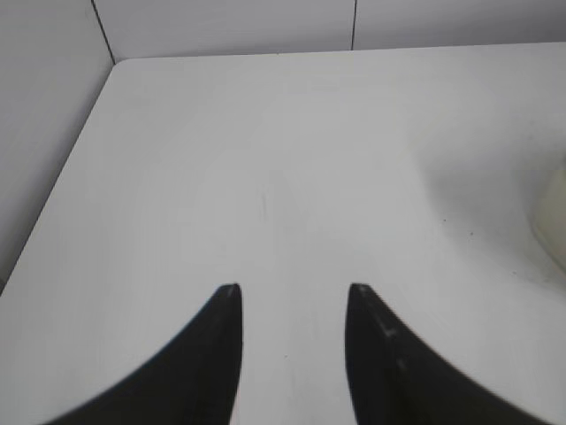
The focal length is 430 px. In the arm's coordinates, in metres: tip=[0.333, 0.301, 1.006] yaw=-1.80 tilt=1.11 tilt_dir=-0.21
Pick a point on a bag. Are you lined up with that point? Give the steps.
Bag: at (553, 217)
Spot straight below the gripper: below the image
Gap right in the image ≈ 0.237 m
Gap up in the image ≈ 0.202 m
Image right, in the arm's axes = (cos(yaw), sin(yaw)) = (cos(-1.80), sin(-1.80)) = (-0.227, -0.974)
Image up, in the arm's axes = (-sin(yaw), cos(yaw)) = (0.974, -0.227)
Move = gap right · image right + gap up · image up = 0.237 · (-0.227, -0.974) + 0.202 · (0.974, -0.227) = (0.143, -0.277) m
New position = tip + move = (0.333, 0.301) + (0.143, -0.277) = (0.476, 0.024) m
Length of the move = √(0.143² + (-0.277)²) = 0.312 m
Lined up (within 0.02 m)? 0.312 ≥ 0.02, so no
